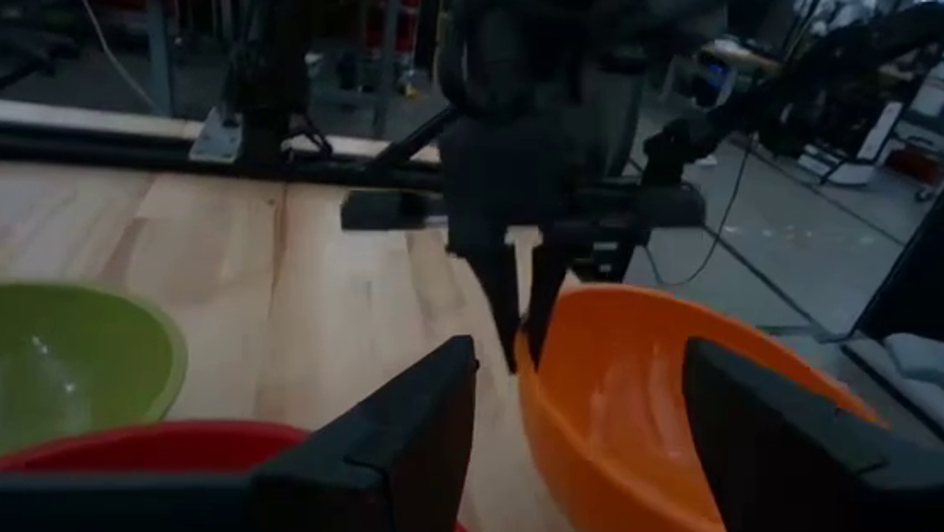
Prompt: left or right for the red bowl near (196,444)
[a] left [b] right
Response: [a]

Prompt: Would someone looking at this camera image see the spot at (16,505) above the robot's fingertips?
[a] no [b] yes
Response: [a]

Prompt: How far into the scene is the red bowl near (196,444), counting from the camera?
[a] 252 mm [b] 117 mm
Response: [a]

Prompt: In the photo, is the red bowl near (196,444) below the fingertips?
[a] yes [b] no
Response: [a]

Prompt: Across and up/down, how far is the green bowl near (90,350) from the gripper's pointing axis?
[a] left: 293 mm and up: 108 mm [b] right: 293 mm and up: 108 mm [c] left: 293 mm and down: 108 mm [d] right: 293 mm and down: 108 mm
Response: [c]

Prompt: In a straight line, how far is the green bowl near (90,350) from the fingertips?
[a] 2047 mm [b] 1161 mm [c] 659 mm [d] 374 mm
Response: [d]

